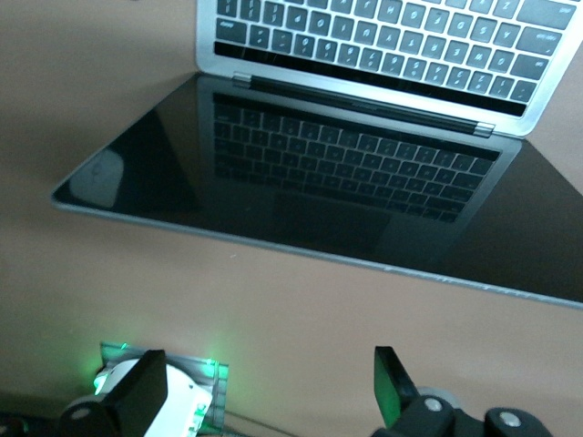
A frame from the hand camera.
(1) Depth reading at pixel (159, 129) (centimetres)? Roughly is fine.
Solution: 22 cm
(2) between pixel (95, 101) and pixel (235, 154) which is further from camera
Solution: Pixel (95, 101)
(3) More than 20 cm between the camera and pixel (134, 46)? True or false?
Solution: True
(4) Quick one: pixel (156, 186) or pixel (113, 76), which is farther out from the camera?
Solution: Pixel (113, 76)
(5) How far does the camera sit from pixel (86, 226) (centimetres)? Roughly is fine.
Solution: 41 cm
